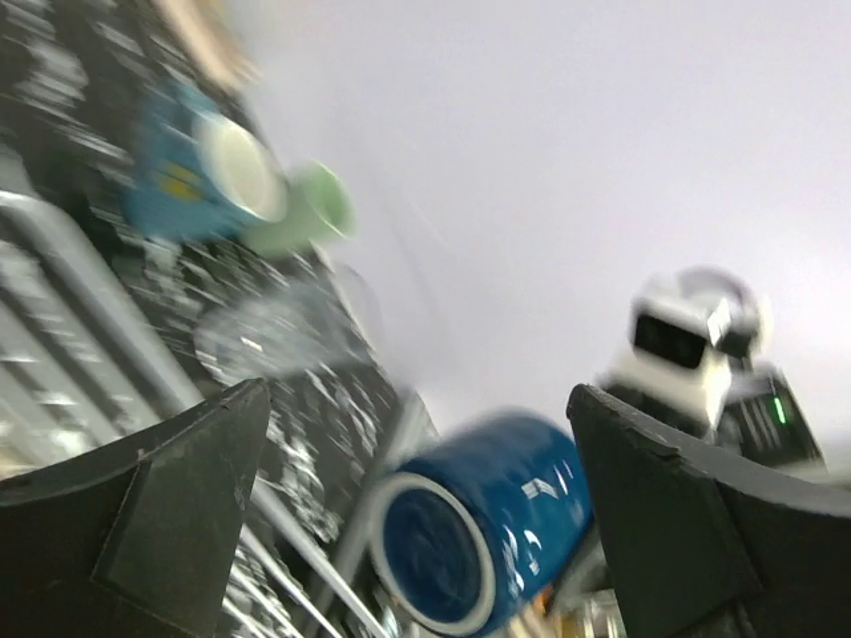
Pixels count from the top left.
How far does the TCP still need to travel forward to reach the level of the light blue mug at pixel column 205, row 176?
about 9.5 in
How far is it from the fingertips to the green tumbler?
about 15.8 in
What's the depth to the navy mug at pixel column 480, row 519?
about 8.2 in
Tell me if the navy mug at pixel column 480, row 519 is further right than the fingers.
yes
Is the light blue mug at pixel column 205, row 176 right of the gripper or left of it?
left
